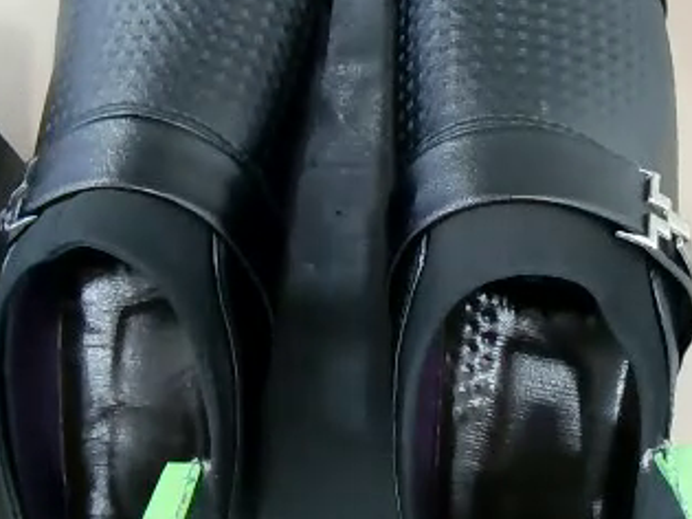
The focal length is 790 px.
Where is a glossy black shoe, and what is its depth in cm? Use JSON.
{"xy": [545, 267], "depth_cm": 16.1}
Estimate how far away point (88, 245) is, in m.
0.169
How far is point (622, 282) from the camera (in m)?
0.163
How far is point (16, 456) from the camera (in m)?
0.198
